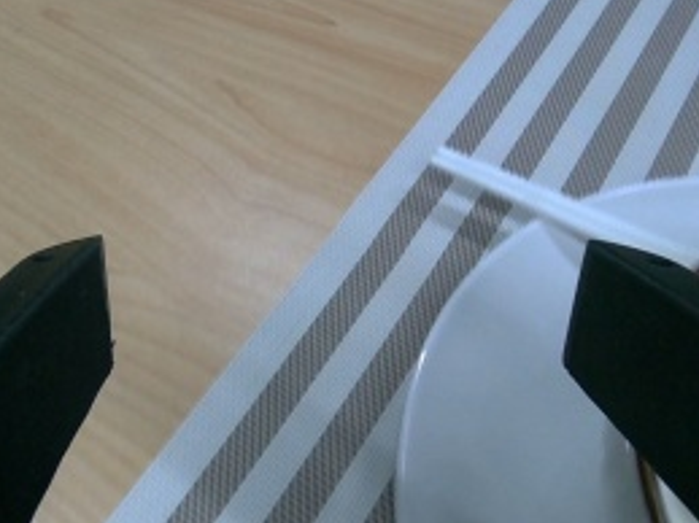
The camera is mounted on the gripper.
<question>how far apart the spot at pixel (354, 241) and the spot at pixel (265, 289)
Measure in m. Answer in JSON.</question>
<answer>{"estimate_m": 0.036}</answer>
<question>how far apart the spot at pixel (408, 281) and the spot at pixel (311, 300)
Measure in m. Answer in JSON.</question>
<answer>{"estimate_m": 0.033}</answer>
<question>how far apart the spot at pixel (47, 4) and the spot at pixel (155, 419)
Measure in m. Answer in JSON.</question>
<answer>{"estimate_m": 0.237}</answer>
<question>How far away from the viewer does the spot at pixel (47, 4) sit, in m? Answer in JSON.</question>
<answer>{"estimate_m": 0.288}</answer>
